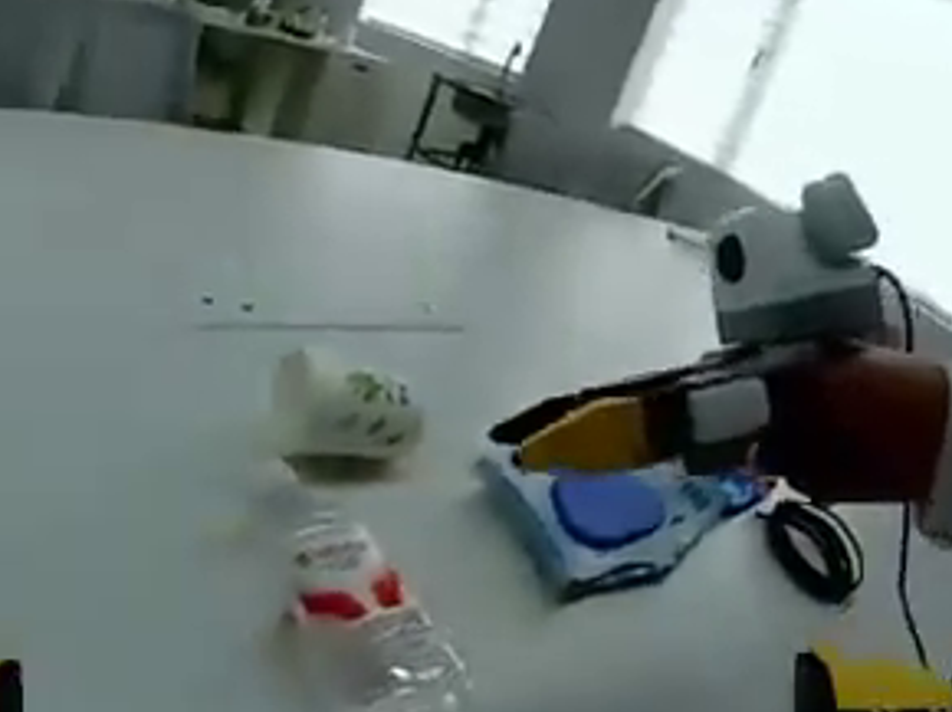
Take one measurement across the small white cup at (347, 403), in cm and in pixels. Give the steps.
True size ≈ 5.7 cm
Edges: (347, 362), (347, 457)
Size in the image = 457 − 362 = 95 px
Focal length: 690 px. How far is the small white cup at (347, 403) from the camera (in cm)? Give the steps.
Depth = focal length × true size / size in the image = 690 × 5.7 / 95 = 41.4 cm
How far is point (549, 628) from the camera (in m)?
0.364
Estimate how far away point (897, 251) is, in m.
2.001
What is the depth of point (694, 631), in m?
0.397
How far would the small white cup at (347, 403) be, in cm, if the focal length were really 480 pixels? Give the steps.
Depth = focal length × true size / size in the image = 480 × 5.7 / 95 = 28.8 cm
